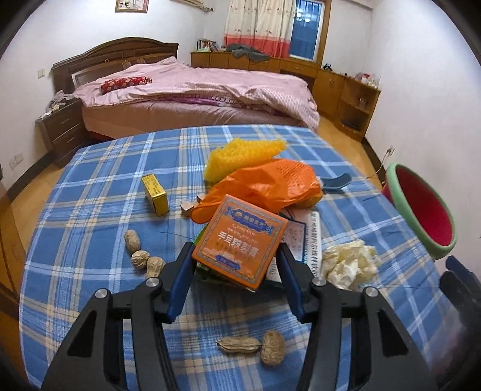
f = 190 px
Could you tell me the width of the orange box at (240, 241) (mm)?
44 millimetres.
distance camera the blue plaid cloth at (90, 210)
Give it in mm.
178 millimetres.
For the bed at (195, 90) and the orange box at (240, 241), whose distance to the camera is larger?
The bed.
